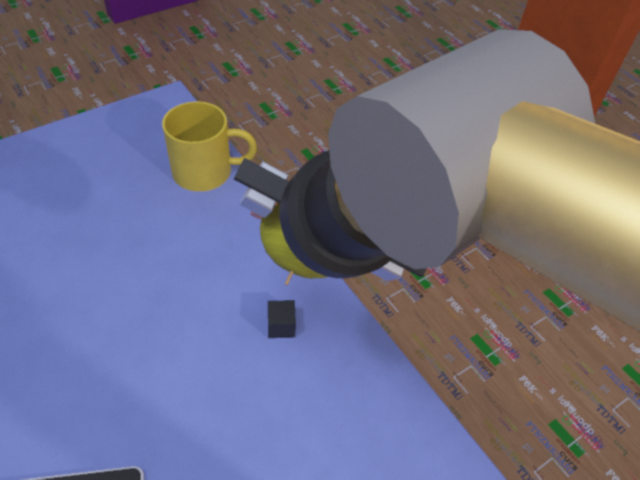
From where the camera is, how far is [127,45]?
85.50 inches

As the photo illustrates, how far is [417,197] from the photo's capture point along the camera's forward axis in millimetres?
210

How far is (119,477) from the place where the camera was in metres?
0.56

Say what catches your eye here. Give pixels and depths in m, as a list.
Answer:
- cube [281,319]: 0.651 m

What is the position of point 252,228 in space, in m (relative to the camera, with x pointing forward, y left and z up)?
(0.768, 0.086, 0.015)

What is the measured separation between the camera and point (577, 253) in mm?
183

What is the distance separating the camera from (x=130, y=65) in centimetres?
209.9

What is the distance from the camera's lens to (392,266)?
15.13 inches

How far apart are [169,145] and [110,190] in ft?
0.36

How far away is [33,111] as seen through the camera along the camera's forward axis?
6.311ft

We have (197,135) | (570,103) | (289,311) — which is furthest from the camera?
(197,135)

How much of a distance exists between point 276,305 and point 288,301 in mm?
14

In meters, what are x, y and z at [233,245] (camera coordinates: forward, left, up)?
(0.749, 0.107, -0.007)

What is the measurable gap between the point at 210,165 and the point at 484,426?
922 millimetres

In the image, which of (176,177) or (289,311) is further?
(176,177)

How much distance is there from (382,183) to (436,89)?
0.04 meters

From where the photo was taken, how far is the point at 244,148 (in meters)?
1.87

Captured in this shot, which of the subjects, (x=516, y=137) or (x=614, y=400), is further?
(x=614, y=400)
